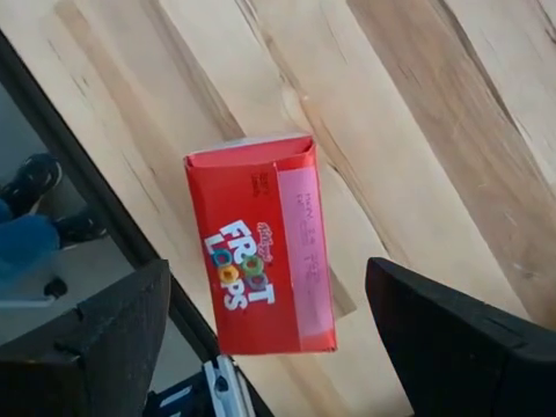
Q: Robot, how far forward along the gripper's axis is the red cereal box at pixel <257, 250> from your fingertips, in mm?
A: In the gripper's forward direction, the gap from the tips to the red cereal box at pixel <257, 250> measures 11 millimeters.
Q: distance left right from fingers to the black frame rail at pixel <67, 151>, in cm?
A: The side offset from the fingertips to the black frame rail at pixel <67, 151> works out to 12.6 centimeters left.
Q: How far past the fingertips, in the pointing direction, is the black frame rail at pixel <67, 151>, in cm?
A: The forward offset of the black frame rail at pixel <67, 151> from the gripper's fingertips along the gripper's pointing direction is 15.7 centimeters.
